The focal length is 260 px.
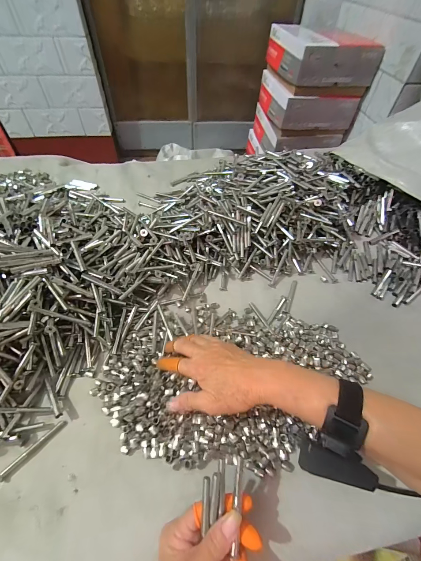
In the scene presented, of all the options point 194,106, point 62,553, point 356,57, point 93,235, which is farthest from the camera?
point 194,106

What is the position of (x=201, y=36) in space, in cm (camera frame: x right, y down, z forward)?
(-4.2, -108.3, 114.7)

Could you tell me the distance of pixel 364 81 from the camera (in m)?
0.93

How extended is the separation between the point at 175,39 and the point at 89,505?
5.231 ft

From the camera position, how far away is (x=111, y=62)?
119.3 centimetres

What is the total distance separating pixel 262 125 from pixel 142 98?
0.64 meters

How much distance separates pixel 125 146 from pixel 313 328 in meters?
1.48

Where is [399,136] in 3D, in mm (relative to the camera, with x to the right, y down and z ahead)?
(436, -332, 594)

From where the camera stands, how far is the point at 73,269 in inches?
16.59

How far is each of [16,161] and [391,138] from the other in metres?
0.97

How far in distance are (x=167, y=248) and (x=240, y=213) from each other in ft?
0.50

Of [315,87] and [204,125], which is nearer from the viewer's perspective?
[315,87]

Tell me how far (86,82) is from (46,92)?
191 mm

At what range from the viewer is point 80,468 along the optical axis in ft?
1.04

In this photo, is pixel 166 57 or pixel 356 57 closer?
pixel 356 57

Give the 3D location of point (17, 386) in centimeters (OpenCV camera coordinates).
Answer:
(-25.8, 14.2, 34.5)

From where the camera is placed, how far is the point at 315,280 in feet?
1.63

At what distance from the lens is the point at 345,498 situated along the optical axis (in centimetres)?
28.8

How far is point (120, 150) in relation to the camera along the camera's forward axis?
1.47 metres

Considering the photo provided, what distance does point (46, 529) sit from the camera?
279 mm

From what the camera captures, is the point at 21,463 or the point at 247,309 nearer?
the point at 21,463

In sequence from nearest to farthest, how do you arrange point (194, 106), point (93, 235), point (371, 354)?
1. point (371, 354)
2. point (93, 235)
3. point (194, 106)

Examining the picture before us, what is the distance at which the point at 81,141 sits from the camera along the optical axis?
135.8cm
